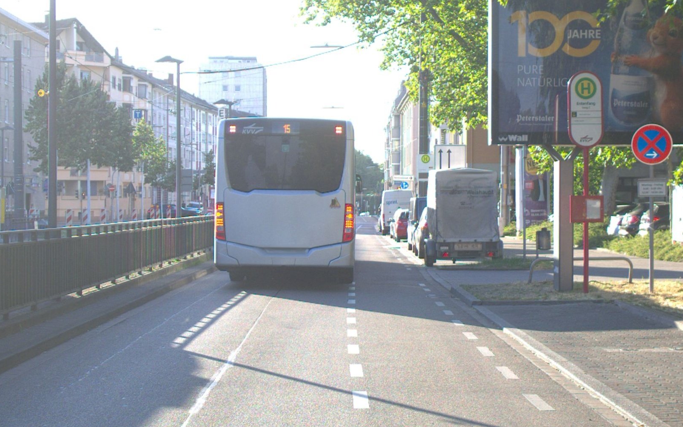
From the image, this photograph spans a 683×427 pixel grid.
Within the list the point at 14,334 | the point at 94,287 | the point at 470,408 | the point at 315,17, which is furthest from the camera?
the point at 315,17

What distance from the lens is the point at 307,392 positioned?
1203 cm

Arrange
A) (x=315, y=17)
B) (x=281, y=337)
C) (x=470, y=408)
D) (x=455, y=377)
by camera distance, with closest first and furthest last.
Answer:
(x=470, y=408) < (x=455, y=377) < (x=281, y=337) < (x=315, y=17)

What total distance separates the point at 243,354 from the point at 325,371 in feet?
5.33

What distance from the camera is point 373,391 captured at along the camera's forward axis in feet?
40.1

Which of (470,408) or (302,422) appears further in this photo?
(470,408)

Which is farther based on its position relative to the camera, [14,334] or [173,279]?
[173,279]

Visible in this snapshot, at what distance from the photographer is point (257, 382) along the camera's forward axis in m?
12.6

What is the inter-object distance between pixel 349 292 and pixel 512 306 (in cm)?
444

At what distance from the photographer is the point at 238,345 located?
51.7 ft

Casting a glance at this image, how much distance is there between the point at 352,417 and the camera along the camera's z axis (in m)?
10.6

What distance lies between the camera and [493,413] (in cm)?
1096

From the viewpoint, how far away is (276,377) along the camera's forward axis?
42.6 ft

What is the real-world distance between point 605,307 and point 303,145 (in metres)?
6.64

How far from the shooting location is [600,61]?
24705 millimetres

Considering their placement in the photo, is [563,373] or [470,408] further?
[563,373]

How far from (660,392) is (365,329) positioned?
6.86m

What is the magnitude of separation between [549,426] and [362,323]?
9.09 metres

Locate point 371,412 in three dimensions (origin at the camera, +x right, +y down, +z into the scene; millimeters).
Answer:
(225, 1475, 10872)

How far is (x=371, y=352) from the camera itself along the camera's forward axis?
50.2 ft

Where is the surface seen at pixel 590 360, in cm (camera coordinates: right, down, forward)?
(247, 145, 1448)

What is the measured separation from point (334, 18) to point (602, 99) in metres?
35.9

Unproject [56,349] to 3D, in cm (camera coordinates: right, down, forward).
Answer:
(-287, 136, 1460)
